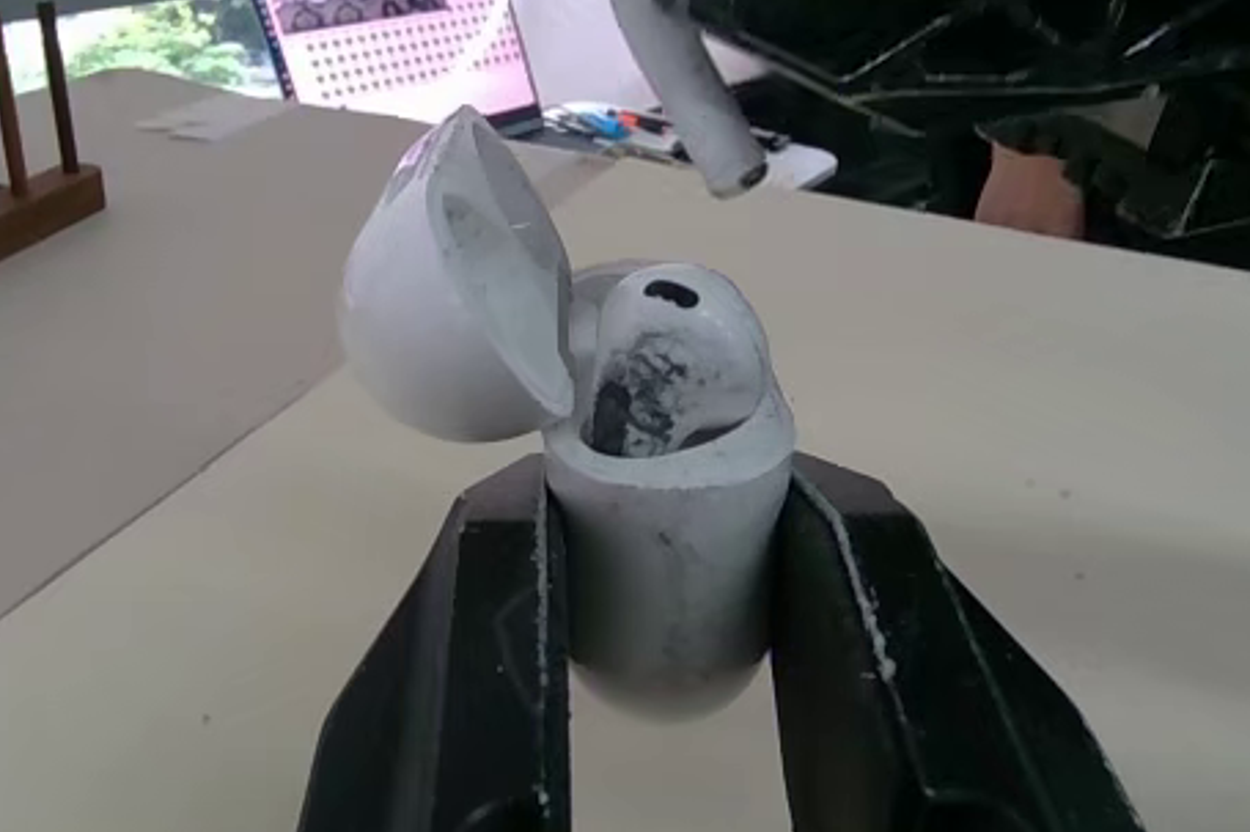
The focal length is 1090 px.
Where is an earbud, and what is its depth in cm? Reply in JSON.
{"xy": [679, 355], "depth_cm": 8.5}
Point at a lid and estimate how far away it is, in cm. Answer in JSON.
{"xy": [454, 278], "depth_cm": 7.7}
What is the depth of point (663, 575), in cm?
8.3
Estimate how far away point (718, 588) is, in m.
0.085
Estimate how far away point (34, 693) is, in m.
0.236
